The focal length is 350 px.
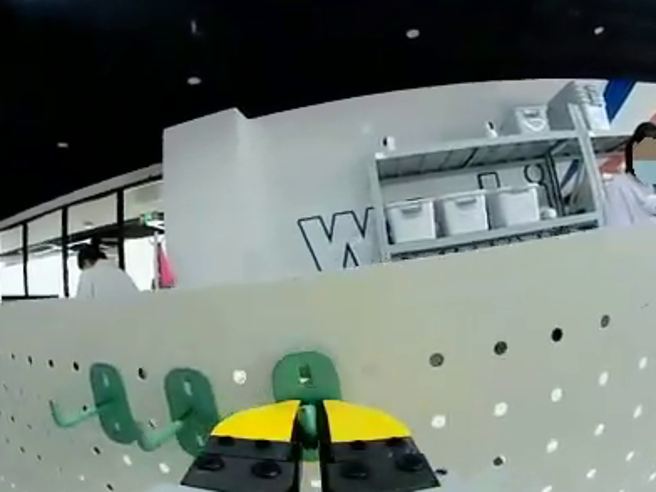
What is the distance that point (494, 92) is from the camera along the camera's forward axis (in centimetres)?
255.9

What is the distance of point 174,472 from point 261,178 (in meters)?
2.75

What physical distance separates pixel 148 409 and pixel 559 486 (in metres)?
0.20

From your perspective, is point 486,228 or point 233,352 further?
point 486,228

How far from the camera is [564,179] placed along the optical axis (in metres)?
2.39

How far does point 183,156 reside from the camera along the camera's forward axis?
107.08 inches

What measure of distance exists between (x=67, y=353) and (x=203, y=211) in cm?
263.4

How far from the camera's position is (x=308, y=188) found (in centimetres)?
269.9

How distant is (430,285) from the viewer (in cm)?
12.7

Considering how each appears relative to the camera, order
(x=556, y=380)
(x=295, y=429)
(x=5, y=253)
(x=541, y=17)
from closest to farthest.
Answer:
(x=295, y=429)
(x=556, y=380)
(x=541, y=17)
(x=5, y=253)

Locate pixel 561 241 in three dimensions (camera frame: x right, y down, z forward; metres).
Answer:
(0.094, -0.001, 0.120)

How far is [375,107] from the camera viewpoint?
2694 millimetres

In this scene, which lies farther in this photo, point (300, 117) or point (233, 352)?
point (300, 117)

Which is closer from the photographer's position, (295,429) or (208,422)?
(295,429)

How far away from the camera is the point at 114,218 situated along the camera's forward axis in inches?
135.30

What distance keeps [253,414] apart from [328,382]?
3.5cm

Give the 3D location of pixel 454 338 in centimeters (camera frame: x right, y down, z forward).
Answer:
(4.8, 3.5, 12.4)

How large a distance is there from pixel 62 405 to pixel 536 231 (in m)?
2.40

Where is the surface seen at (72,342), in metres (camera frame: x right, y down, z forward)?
(-0.136, 0.053, 0.149)

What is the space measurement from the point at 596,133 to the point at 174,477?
281.4 cm

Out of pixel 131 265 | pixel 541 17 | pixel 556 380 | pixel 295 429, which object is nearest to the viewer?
pixel 295 429

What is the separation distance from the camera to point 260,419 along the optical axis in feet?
0.30

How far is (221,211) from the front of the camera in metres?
2.61
